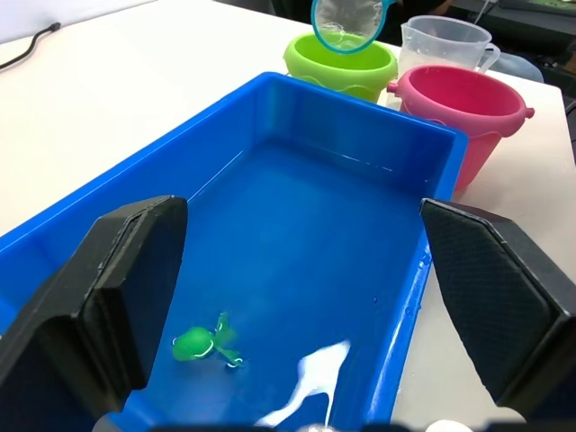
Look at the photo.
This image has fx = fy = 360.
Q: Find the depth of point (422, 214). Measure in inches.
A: roughly 3.9 inches
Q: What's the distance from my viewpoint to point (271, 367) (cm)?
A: roughly 19.1 centimetres
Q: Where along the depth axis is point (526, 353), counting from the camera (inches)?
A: roughly 2.4 inches
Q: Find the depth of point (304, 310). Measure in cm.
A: roughly 22.2 centimetres
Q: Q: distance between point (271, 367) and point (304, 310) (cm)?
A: roughly 4.3 centimetres
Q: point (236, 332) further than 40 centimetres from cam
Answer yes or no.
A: no
